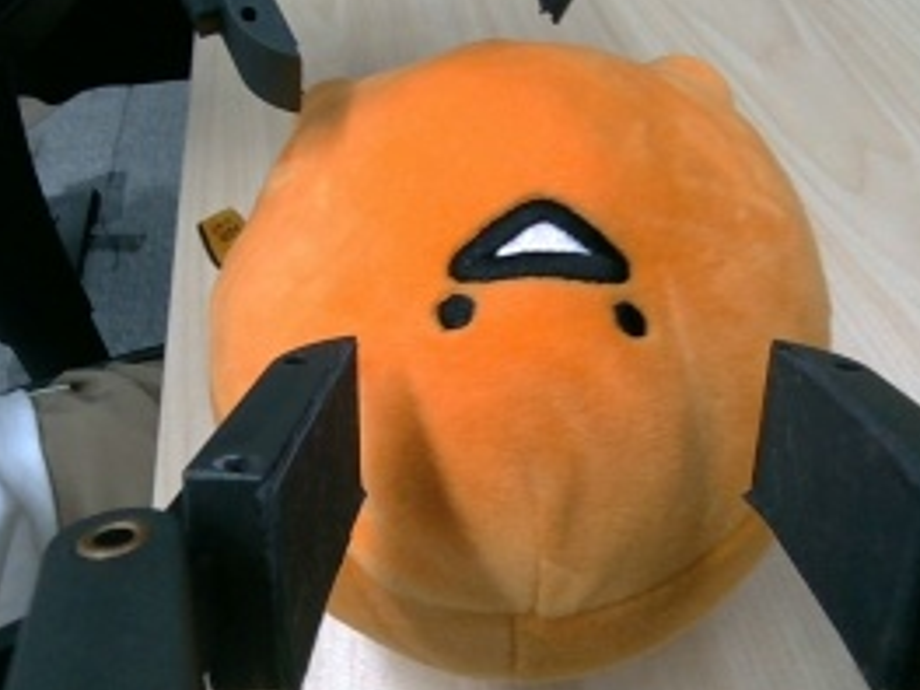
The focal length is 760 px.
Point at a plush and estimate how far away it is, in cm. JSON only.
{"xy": [533, 316], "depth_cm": 11.2}
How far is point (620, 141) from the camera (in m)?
0.132
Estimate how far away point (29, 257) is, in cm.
46.6
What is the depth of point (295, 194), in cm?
14.5
